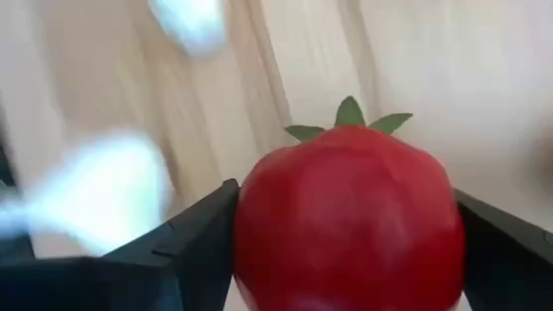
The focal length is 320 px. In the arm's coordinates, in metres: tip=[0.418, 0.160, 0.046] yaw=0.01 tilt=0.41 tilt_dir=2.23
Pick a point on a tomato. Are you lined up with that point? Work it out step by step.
Tomato: pixel (349, 223)
Spot straight below the gripper: (351, 198)
Gap right in the picture ≈ 0.006 m
Gap up in the picture ≈ 0.002 m
Picture right, in the arm's axes = (cos(yaw), sin(yaw)) = (cos(0.01), sin(0.01)) = (1.000, 0.010)
Picture up, in the arm's axes = (-sin(yaw), cos(yaw)) = (-0.010, 1.000)
Move = gap right · picture right + gap up · picture up = 0.006 · (1.000, 0.010) + 0.002 · (-0.010, 1.000) = (0.006, 0.002) m
Target = tip + move = (0.418, 0.160) + (0.006, 0.002) = (0.424, 0.162) m
Length of the move = √(0.006² + 0.002²) = 0.006 m
Lined up (within 0.02 m)? 0.006 < 0.02, so yes
